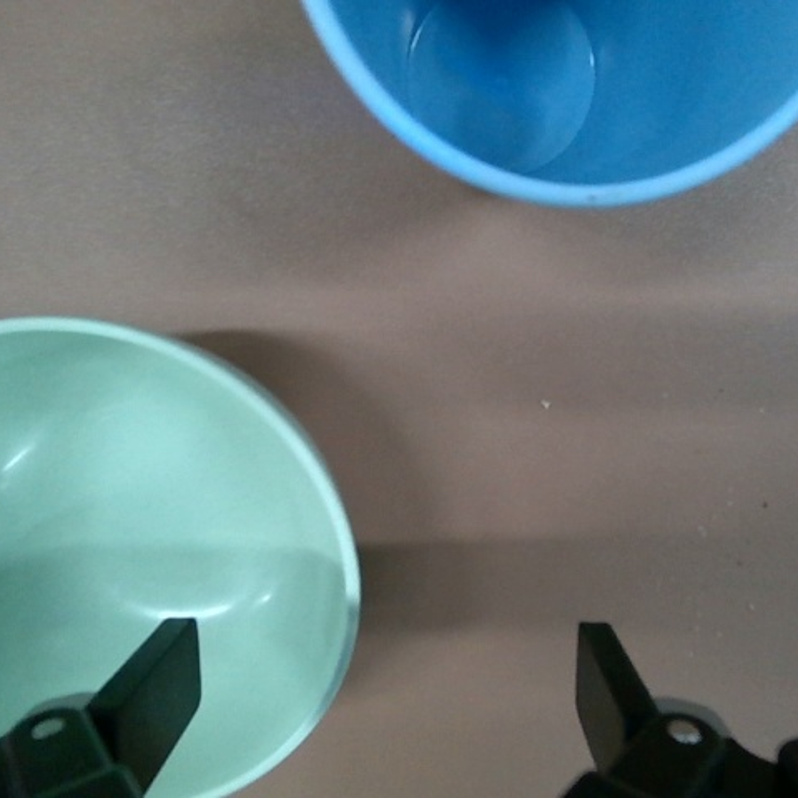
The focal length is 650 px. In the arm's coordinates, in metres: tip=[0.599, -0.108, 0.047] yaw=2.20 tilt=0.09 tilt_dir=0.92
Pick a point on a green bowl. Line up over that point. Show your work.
Green bowl: at (105, 482)
Where the gripper would land: (398, 548)
Error right in the picture ≈ -0.092 m
Error up in the picture ≈ 0.027 m
Picture right, in the arm's axes = (cos(yaw), sin(yaw)) = (cos(2.20), sin(2.20)) = (-0.589, 0.808)
Picture up, in the arm's axes = (-sin(yaw), cos(yaw)) = (-0.808, -0.589)
Move = error right × picture right + error up × picture up = -0.092 × (-0.589, 0.808) + 0.027 × (-0.808, -0.589) = (0.032, -0.090) m
Target = tip + move = (0.599, -0.108) + (0.032, -0.090) = (0.631, -0.198) m
Length of the move = √(0.032² + (-0.090)²) = 0.096 m
Already lined up (within 0.02 m)? 0.096 ≥ 0.02, so no
